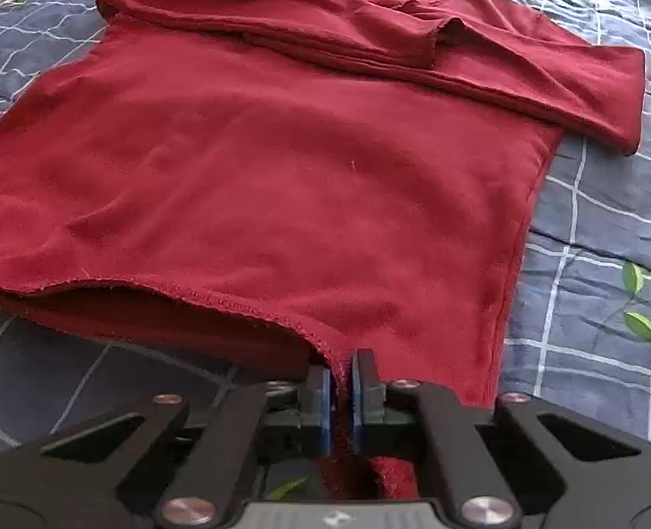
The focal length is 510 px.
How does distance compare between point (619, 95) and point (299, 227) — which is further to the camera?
point (619, 95)

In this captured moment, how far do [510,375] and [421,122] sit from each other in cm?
17.6

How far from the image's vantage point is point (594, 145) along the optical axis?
0.323 meters

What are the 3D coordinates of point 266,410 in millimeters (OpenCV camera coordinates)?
(-11, 27, 92)

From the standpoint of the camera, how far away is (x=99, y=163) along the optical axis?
30.6 centimetres

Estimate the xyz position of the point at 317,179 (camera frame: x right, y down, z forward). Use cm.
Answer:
(-0.5, -5.0, 29.3)

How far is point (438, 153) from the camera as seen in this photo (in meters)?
0.301

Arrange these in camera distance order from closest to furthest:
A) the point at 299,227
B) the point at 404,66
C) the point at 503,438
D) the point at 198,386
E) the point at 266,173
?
1. the point at 503,438
2. the point at 198,386
3. the point at 299,227
4. the point at 266,173
5. the point at 404,66

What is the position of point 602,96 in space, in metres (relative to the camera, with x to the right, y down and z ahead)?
(0.207, -0.124, 0.325)

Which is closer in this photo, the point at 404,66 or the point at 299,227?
the point at 299,227

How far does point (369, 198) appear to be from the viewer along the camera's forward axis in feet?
0.930

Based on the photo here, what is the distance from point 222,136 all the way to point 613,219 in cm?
26.0

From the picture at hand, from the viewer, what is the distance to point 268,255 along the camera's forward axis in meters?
0.258

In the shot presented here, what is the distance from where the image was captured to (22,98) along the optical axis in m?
0.326

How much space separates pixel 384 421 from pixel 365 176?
0.215 metres

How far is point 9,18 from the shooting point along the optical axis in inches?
18.53

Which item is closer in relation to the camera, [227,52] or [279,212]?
[279,212]

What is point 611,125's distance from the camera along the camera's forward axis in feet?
1.020

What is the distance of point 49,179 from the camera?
300 mm

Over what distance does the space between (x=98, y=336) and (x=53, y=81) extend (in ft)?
0.766

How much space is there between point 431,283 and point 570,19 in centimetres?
40.1

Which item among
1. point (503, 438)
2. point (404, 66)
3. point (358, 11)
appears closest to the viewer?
point (503, 438)

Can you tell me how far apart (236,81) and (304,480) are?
290 mm
